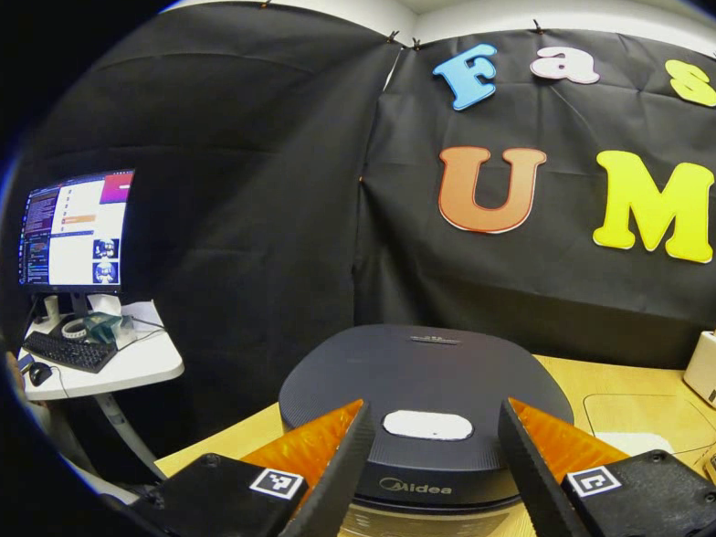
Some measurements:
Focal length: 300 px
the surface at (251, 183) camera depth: 79.6 cm.
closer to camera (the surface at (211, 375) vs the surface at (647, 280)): The surface at (647, 280).
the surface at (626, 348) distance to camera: 45.3 cm.
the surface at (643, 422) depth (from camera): 23.2 cm.
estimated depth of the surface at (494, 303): 66.9 cm.
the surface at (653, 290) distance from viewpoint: 39.5 cm.
